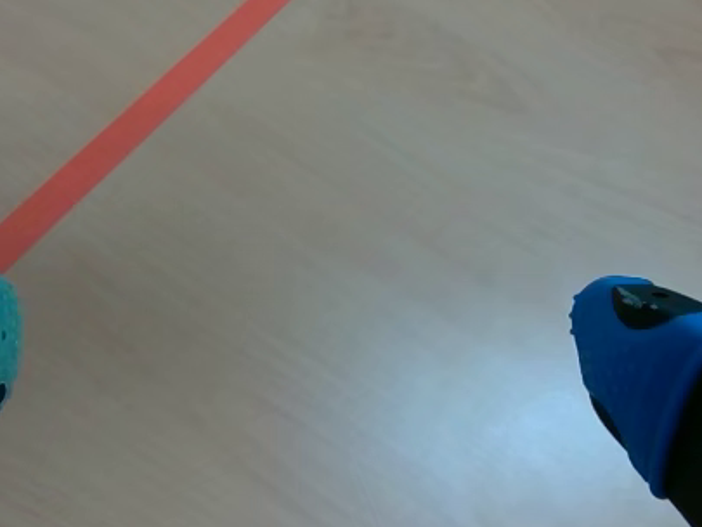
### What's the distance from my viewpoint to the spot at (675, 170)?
The camera is 15.2 inches from the spot at (675, 170).

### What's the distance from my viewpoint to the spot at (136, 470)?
The camera is 10.8 inches from the spot at (136, 470).

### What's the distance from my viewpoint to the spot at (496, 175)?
The camera is 14.6 inches from the spot at (496, 175).

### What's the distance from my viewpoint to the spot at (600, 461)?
The camera is 11.7 inches from the spot at (600, 461).

